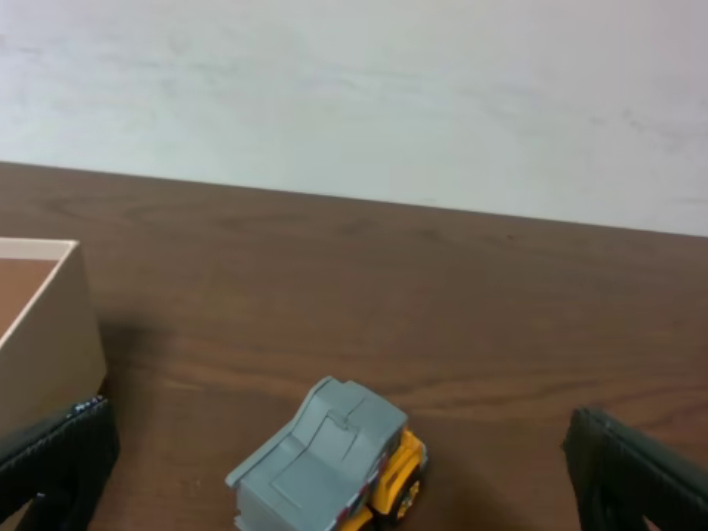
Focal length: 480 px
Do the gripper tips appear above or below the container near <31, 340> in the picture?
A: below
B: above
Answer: A
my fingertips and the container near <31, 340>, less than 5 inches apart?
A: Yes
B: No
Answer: B
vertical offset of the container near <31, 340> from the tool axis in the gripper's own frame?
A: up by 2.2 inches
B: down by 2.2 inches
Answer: B
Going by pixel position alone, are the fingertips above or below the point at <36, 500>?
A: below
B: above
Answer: B
